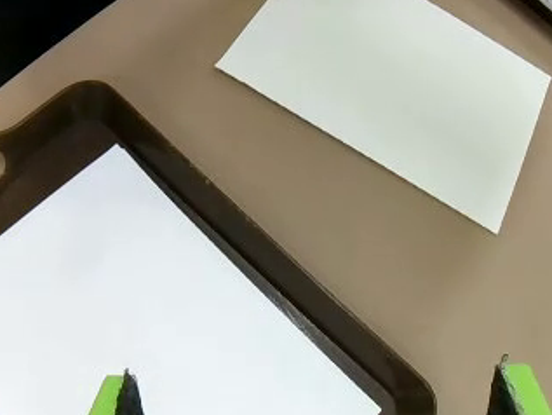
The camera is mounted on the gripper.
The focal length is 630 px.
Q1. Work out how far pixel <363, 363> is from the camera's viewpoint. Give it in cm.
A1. 47.5 cm

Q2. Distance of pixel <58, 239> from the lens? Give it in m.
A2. 0.467 m

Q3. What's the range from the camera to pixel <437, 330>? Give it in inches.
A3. 19.8 in

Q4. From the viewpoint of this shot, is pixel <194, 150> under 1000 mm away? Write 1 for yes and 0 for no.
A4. 1

